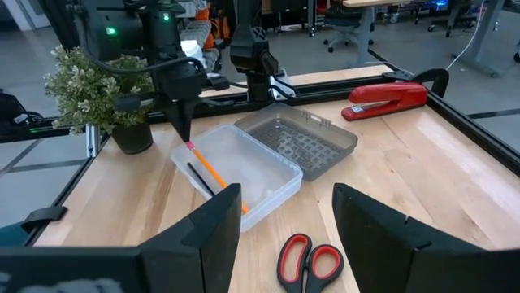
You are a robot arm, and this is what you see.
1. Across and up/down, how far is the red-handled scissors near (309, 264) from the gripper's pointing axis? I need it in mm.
The in-plane displacement from the gripper axis to the red-handled scissors near (309, 264) amounts to 46 mm right and 178 mm down.
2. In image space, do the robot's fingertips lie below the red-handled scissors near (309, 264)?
No.
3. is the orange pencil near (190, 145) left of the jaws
Yes
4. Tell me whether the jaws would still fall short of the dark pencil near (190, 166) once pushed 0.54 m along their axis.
No
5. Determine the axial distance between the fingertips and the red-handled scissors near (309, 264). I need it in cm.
That'd be 14.2 cm.
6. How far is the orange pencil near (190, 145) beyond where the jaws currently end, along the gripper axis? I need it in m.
0.353 m.
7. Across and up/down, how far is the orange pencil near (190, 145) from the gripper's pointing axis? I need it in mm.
The alignment correction needed for the orange pencil near (190, 145) in the gripper's own frame is 140 mm left and 107 mm down.
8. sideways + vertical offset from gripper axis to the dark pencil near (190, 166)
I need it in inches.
The sideways and vertical offset from the gripper's axis to the dark pencil near (190, 166) is 5.5 in left and 5.6 in down.
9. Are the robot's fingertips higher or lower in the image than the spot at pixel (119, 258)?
In the image, the robot's fingertips appear higher than the spot at pixel (119, 258).
